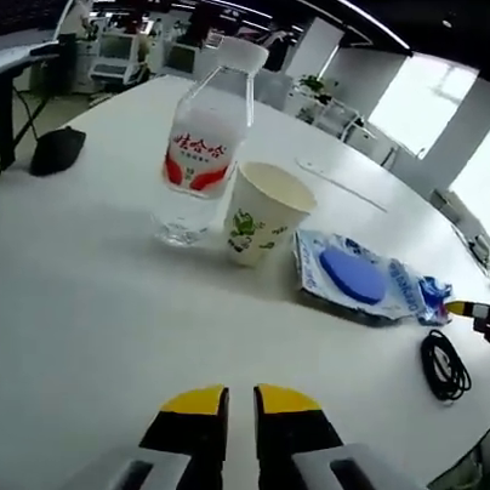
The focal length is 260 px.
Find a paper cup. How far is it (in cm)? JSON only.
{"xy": [271, 200], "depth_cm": 18.0}
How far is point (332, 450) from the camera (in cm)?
4.8
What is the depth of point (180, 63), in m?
1.749
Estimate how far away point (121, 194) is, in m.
0.240
